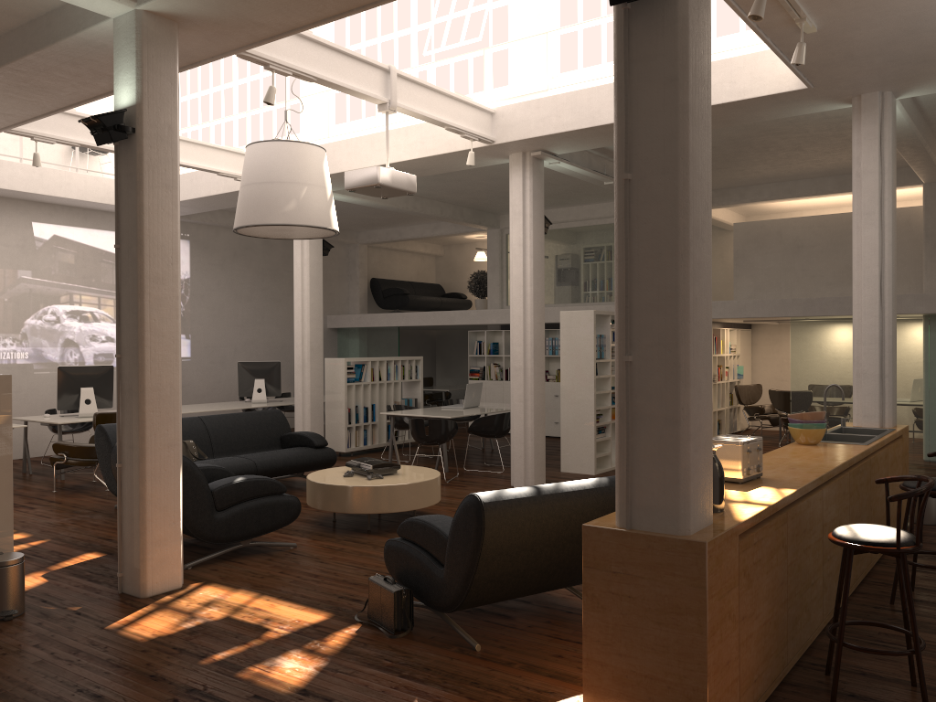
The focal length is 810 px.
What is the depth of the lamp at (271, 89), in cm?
829.3
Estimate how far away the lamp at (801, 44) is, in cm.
715.3
